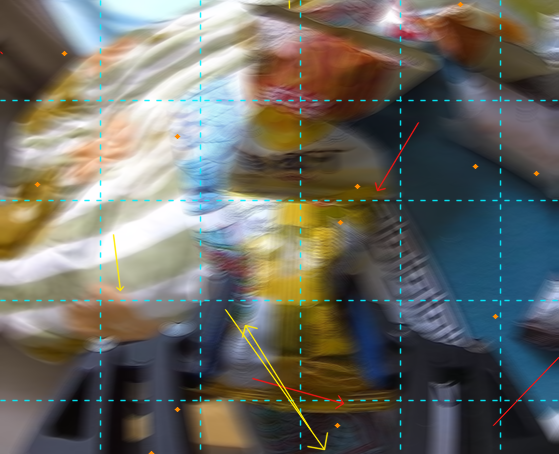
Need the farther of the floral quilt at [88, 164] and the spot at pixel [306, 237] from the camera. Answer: floral quilt at [88, 164]
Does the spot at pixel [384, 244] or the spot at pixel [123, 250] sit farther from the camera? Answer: spot at pixel [123, 250]
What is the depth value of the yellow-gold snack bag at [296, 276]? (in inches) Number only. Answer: 3.6
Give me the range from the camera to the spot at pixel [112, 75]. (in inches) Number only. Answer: 27.6
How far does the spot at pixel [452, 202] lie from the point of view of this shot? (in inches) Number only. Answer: 5.7
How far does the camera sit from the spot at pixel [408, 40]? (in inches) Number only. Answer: 4.5
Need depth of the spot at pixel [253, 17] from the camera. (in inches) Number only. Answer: 5.1
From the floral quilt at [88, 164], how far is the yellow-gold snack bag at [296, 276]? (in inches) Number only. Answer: 30.4
